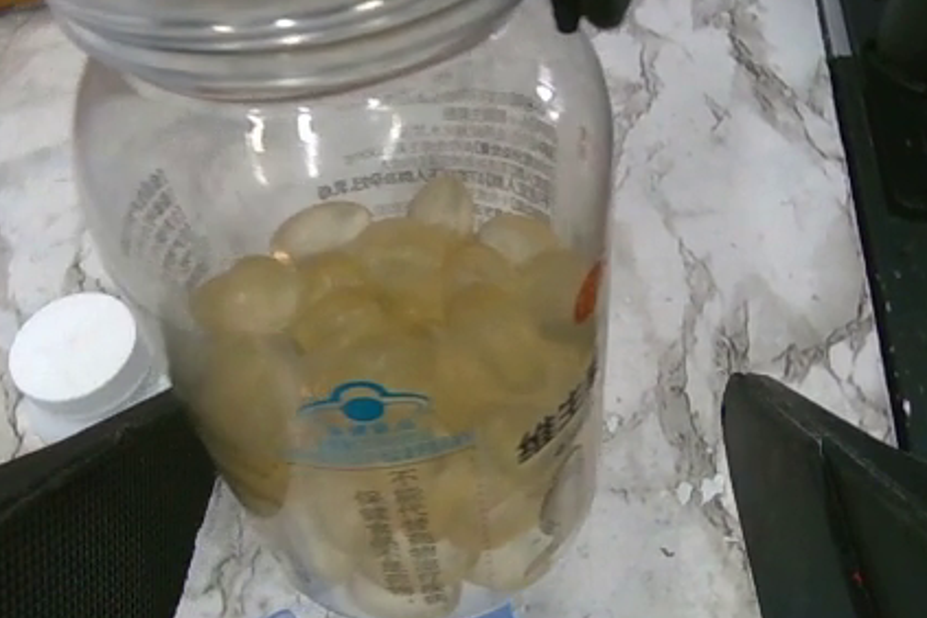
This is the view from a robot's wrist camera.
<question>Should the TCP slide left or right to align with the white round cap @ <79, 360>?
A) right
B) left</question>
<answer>B</answer>
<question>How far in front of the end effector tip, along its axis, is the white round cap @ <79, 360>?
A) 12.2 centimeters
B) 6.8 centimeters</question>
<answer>B</answer>
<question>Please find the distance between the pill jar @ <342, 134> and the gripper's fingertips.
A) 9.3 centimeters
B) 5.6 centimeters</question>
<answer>A</answer>
